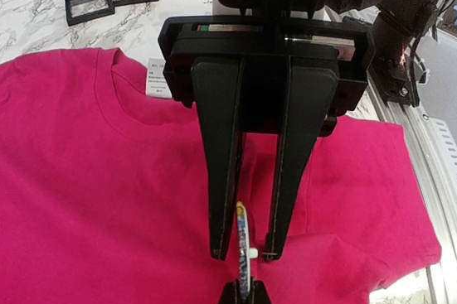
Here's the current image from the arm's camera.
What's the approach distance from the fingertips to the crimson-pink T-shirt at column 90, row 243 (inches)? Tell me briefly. 2.4 inches from the fingertips.
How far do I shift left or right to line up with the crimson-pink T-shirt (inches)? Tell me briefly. 4.2 inches to the left, roughly.
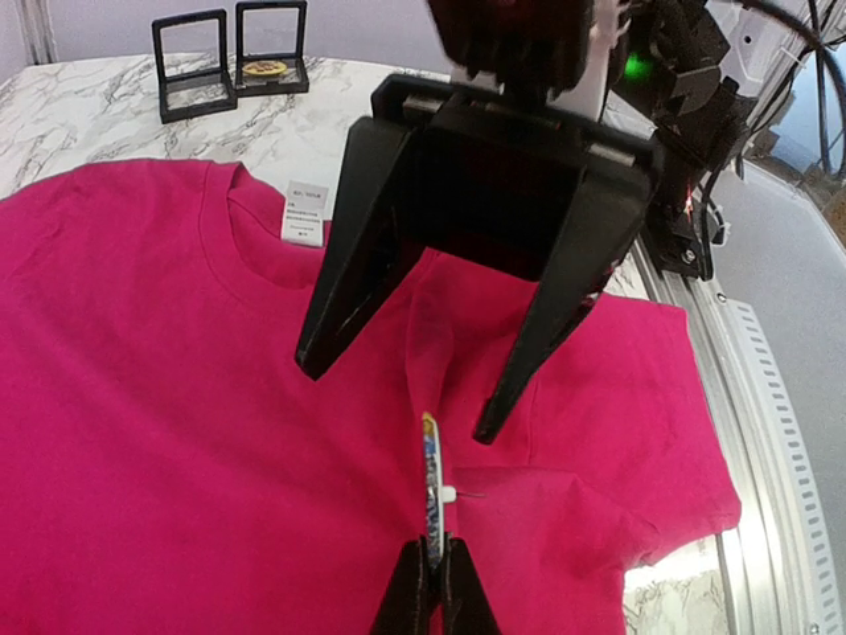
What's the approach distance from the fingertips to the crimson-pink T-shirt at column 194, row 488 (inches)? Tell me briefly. 2.2 inches from the fingertips.
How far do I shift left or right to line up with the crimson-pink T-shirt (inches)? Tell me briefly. 4.0 inches to the left, roughly.
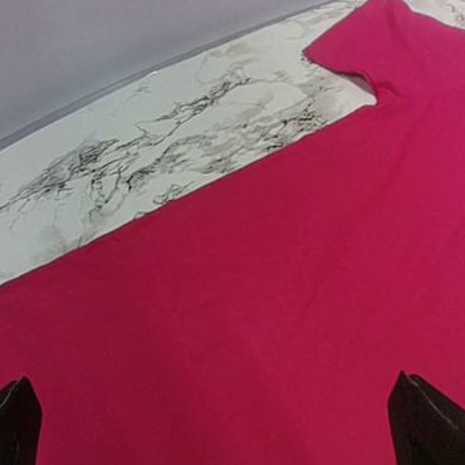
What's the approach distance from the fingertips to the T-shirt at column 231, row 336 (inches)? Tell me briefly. 5.6 inches from the fingertips.
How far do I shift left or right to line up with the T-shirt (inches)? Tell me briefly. 0.5 inches to the right, roughly.
